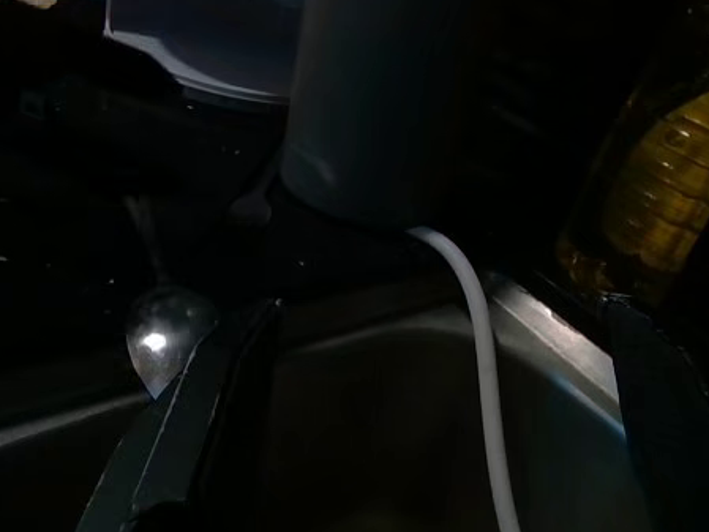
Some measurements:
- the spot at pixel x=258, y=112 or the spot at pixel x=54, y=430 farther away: The spot at pixel x=258, y=112.
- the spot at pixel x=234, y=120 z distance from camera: 48.5 centimeters.
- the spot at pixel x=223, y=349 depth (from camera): 8.9 centimeters.
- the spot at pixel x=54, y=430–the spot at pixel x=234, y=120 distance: 28.6 centimeters.
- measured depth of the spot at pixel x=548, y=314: 38.6 centimeters.
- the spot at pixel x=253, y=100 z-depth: 49.3 centimeters.
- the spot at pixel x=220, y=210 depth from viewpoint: 37.4 centimeters.
